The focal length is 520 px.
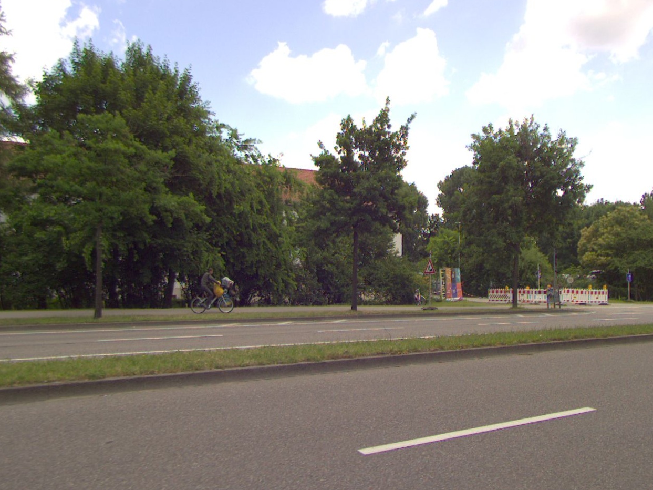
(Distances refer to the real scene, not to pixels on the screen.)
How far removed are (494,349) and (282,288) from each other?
69.6ft

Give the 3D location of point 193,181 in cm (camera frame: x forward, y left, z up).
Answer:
(2695, 681, 310)

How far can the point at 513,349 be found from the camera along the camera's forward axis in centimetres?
921

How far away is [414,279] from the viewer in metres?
33.2

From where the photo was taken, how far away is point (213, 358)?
7.00m

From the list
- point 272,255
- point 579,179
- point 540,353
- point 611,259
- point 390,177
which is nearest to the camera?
point 540,353

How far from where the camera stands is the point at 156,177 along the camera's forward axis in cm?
1853

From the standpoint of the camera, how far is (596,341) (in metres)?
10.5

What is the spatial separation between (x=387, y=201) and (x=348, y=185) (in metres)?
1.92

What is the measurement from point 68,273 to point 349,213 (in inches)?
539

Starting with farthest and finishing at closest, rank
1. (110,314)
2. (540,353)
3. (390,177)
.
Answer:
(390,177) > (110,314) > (540,353)

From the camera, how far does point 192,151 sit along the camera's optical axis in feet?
80.6

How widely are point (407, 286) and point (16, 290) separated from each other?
21485 mm

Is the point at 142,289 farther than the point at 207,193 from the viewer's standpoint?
No

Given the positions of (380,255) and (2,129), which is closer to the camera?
(2,129)

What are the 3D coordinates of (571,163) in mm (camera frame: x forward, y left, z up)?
(26080, -12498, 3994)

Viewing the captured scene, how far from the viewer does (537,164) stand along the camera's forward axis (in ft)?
84.3

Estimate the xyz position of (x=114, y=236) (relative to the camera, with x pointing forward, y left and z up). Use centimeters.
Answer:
(2286, 916, 35)

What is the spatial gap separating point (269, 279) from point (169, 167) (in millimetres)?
8105

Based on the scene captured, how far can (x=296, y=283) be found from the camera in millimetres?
30895

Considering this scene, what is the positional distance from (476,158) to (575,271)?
34813mm

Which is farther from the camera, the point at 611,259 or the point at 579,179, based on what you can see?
the point at 611,259

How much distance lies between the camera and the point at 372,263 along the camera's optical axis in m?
33.6
